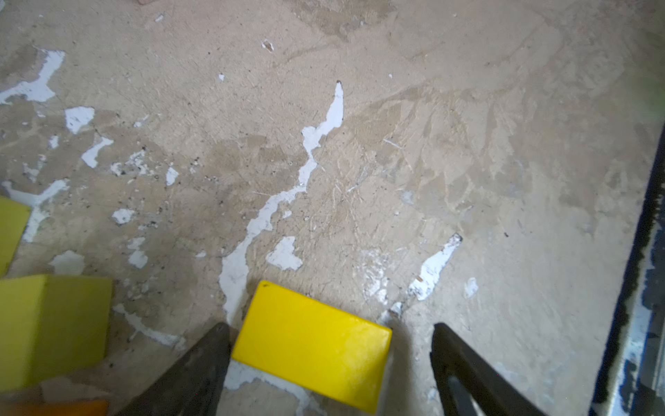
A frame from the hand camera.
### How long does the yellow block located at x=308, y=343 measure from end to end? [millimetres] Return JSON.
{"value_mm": 59}

